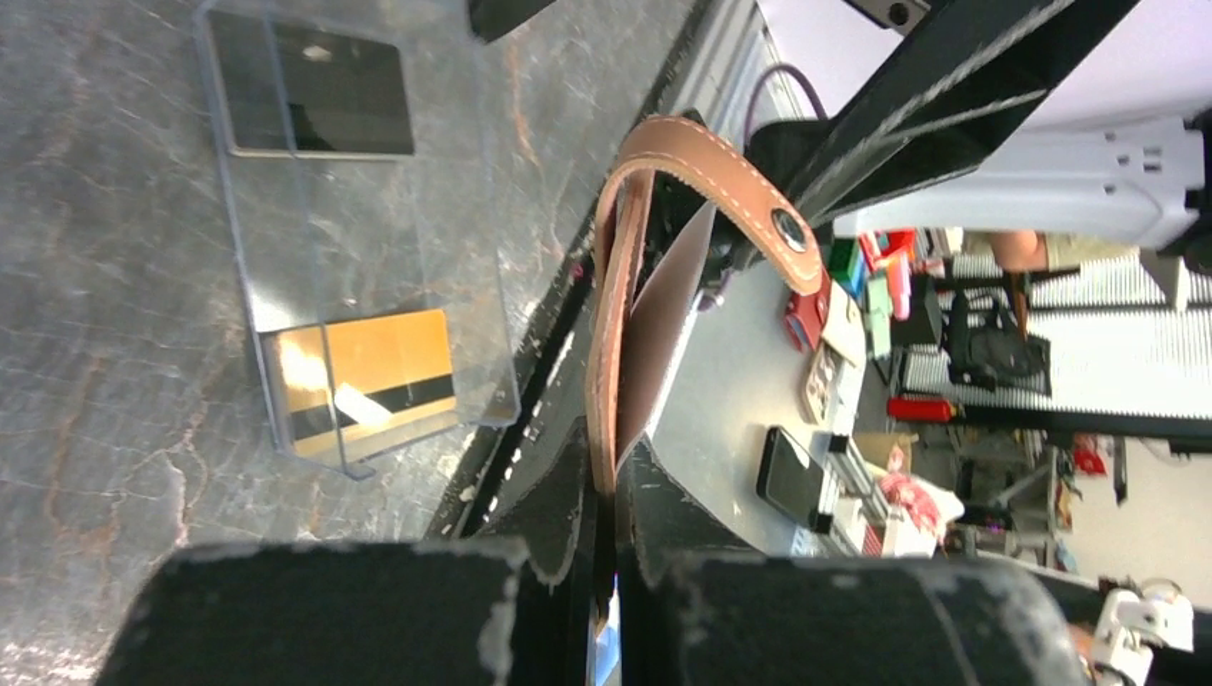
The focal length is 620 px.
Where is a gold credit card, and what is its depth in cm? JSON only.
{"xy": [389, 350], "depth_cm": 31.2}
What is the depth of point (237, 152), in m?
0.263
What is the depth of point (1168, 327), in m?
3.500
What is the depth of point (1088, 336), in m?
3.661
